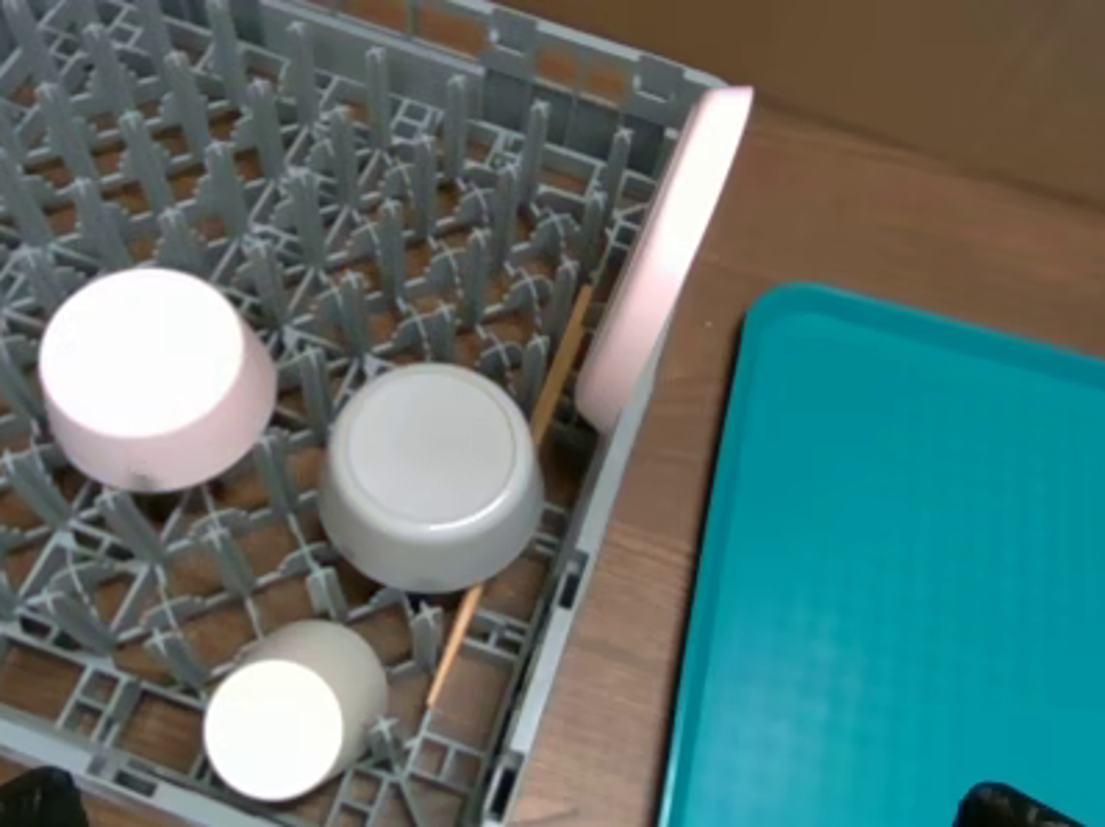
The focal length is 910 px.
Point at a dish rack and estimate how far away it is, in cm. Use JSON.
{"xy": [387, 162], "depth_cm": 59.9}
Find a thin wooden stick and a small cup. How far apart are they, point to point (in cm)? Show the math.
Thin wooden stick: at (553, 401), depth: about 52.0 cm
Small cup: at (428, 503), depth: about 42.3 cm
Difference in the image plane: about 8.5 cm
Depth difference = 52.0 - 42.3 = 9.7 cm
Straight-line distance = sqrt(difference in the image plane^2 + depth difference^2) = sqrt(8.5^2 + 9.7^2) = 12.9 cm
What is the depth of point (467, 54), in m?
0.585
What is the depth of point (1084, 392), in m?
0.602
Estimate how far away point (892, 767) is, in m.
0.490
